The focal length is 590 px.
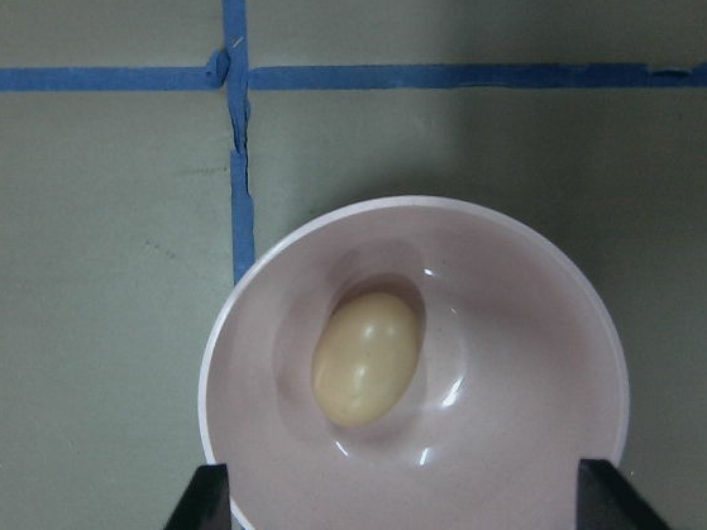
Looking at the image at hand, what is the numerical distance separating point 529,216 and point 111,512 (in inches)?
9.75

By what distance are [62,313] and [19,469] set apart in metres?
0.085

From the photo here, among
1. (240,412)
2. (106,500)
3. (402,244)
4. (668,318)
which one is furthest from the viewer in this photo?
(106,500)

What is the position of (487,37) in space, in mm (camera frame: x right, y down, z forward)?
(57, -97, 250)

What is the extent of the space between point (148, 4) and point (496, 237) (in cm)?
17.6

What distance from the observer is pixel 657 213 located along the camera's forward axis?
0.856ft

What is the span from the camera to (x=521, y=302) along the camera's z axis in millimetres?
238

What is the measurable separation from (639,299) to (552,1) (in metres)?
0.136

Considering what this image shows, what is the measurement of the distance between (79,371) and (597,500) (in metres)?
0.236

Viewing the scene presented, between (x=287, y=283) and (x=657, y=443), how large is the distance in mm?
195

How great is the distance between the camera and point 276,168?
26.1 centimetres

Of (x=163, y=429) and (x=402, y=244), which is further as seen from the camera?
(x=163, y=429)

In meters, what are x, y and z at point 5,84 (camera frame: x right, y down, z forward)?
(-0.152, -0.079, 0.257)

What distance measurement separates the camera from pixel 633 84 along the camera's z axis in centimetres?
25.2

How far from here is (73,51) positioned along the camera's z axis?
254mm

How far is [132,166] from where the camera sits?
0.262 metres

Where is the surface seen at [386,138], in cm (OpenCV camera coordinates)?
(1.4, -5.6, 25.8)

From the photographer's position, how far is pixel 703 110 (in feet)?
0.830

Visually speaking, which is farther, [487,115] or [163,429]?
[163,429]

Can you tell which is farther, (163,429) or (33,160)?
(163,429)

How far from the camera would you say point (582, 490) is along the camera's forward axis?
14.3 cm

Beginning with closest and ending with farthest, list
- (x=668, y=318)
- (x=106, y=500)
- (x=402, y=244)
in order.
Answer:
(x=402, y=244), (x=668, y=318), (x=106, y=500)

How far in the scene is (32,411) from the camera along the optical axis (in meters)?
0.282
